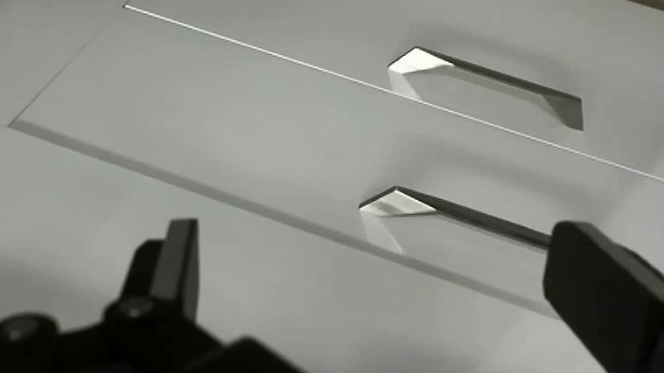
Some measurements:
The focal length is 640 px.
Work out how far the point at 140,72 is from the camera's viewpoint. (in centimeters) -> 51cm
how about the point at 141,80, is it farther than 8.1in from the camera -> yep
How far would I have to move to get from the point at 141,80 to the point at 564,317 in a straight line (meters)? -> 0.42m
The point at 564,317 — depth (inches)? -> 6in
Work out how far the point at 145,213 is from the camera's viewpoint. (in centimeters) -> 41cm
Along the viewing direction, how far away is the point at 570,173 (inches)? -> 21in
